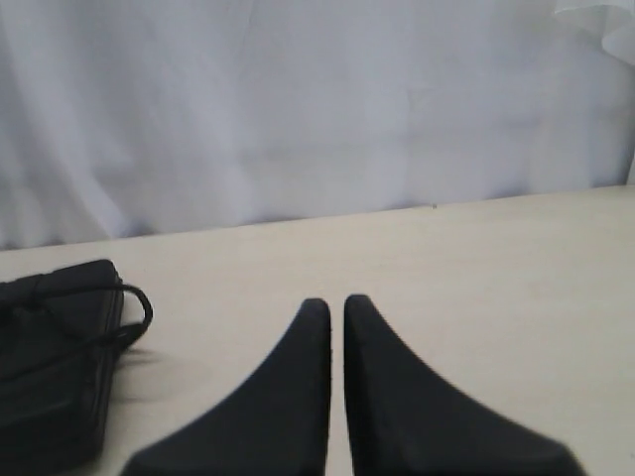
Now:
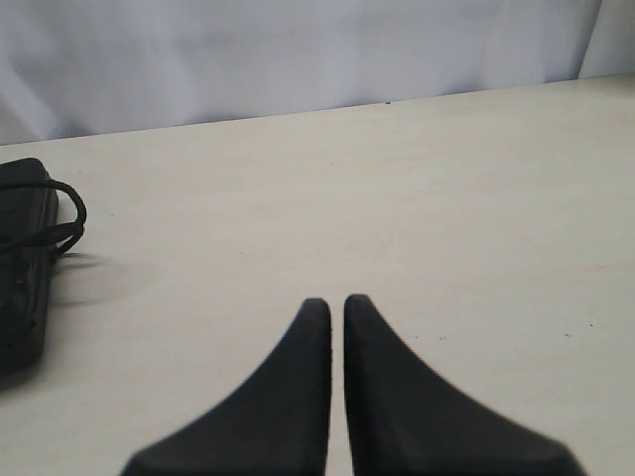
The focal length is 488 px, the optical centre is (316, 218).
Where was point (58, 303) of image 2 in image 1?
[118, 399]
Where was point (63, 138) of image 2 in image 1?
[131, 237]
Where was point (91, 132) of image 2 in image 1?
[157, 232]
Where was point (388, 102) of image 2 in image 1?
[435, 206]
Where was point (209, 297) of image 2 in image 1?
hidden
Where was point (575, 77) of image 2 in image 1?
[623, 183]
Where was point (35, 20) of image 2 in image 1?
[118, 135]
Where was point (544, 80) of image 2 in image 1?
[590, 186]
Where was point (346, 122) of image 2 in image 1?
[394, 224]
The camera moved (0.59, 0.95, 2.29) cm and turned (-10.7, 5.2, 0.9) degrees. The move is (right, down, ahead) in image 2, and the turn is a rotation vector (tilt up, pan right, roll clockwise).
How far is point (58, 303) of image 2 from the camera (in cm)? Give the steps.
Match in image 1: (118, 399)
Lens distortion: small
With the camera's turn undone = (118, 399) rotated by (10.7, -5.2, -0.9) degrees = (78, 309)
Parallax in x = 78 - 58 = 20 px
Pixels from centre = 78 - 316 = -238 px
Depth = (focal length * move right - pixels from centre * move ahead) / parallax = (488 * 0.59 - (-238) * 2.29) / 20 = (287.92 - (-545.02)) / 20 = 832.94 / 20 = 41.6 cm
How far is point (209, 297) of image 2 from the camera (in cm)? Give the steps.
Match in image 1: hidden, so can't triangulate
Depth: about 40.5 cm
